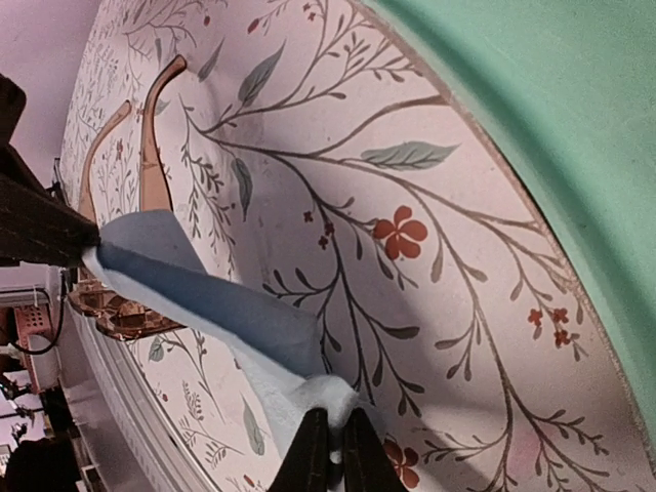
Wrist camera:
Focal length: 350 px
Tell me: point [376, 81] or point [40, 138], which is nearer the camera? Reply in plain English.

From the camera's viewpoint, the closer of point [376, 81] and point [40, 138] is point [376, 81].

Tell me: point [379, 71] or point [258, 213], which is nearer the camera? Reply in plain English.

From the camera's viewpoint, the closer of point [379, 71] and point [258, 213] is point [379, 71].

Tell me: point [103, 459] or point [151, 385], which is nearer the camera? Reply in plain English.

From the camera's viewpoint, the closer of point [103, 459] and point [151, 385] is point [151, 385].

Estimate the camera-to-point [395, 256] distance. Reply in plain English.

From where the picture was taken, point [395, 256] is about 9.6 centimeters away.

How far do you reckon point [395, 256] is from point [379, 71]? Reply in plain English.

The direct distance between point [395, 256] and point [379, 71] works out to 5.6 centimeters.

